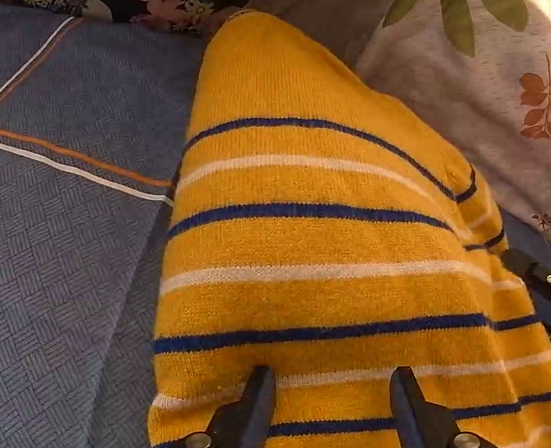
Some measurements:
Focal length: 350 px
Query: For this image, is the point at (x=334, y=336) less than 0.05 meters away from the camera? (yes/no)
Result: no
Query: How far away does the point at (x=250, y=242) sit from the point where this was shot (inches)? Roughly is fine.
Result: about 4 inches
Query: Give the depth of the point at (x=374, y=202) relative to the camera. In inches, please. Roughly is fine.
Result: about 5 inches
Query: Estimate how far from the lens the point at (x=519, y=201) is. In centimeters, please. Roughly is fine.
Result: about 35 centimeters
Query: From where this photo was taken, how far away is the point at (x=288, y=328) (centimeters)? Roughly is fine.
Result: about 11 centimeters
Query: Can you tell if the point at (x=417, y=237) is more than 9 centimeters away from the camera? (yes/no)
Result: yes
